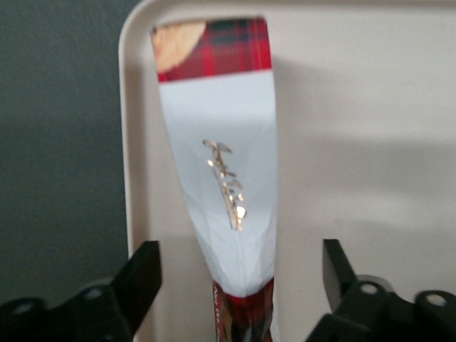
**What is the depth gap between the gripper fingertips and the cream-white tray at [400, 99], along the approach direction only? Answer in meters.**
0.047 meters

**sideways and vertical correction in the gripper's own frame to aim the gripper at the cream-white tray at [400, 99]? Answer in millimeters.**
93 millimeters to the right / 69 millimeters up

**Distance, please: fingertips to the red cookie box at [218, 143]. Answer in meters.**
0.070 meters

